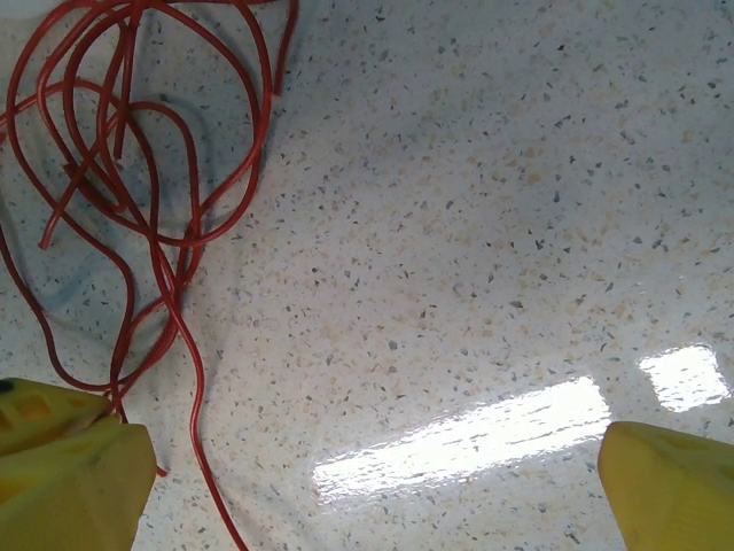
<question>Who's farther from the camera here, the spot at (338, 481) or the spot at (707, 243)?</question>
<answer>spot at (338, 481)</answer>
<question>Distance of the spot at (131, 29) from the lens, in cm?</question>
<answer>18.8</answer>
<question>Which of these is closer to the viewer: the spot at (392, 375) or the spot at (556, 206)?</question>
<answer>spot at (556, 206)</answer>
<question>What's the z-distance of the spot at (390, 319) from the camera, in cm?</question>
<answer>17.9</answer>
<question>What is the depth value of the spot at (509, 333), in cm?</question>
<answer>16.6</answer>
